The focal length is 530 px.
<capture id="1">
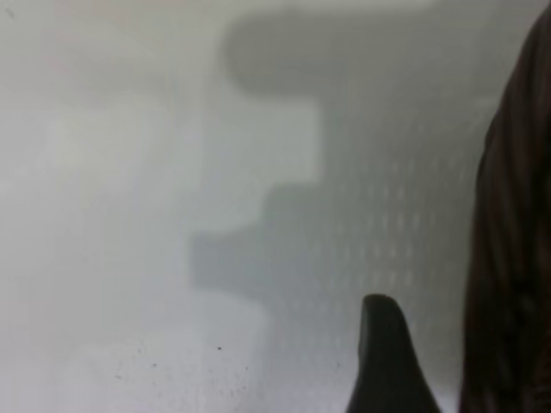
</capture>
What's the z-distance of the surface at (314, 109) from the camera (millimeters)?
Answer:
174 millimeters
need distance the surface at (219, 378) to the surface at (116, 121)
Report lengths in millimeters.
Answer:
95 millimeters
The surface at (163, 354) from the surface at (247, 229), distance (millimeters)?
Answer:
53 millimeters
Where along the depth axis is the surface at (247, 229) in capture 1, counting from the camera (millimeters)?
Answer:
179 millimeters
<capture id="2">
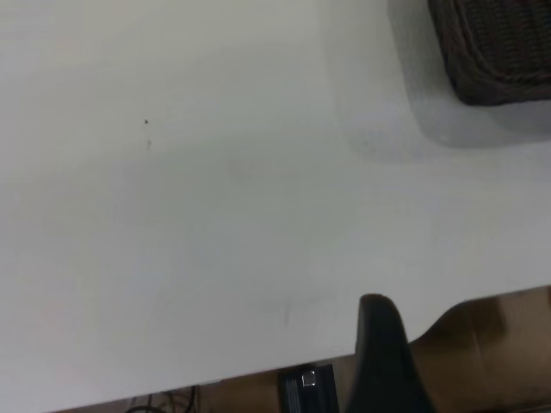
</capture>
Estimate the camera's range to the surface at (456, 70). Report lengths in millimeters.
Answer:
433 millimeters
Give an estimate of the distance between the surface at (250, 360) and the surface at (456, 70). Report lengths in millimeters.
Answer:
283 millimeters
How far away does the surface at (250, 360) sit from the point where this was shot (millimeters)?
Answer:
391 millimeters
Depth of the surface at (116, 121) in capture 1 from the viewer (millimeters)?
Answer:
174 millimeters
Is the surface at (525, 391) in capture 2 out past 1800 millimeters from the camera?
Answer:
No
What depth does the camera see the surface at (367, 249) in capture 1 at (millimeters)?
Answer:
176 millimeters
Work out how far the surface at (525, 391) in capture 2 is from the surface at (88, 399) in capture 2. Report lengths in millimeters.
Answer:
1009 millimeters
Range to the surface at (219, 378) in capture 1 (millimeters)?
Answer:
187 millimeters
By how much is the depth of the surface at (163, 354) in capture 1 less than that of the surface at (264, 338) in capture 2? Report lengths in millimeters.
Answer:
213 millimeters
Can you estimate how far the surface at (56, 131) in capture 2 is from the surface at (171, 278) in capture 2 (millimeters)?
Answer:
170 millimeters
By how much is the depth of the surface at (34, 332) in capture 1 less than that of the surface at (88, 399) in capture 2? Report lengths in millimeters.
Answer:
196 millimeters
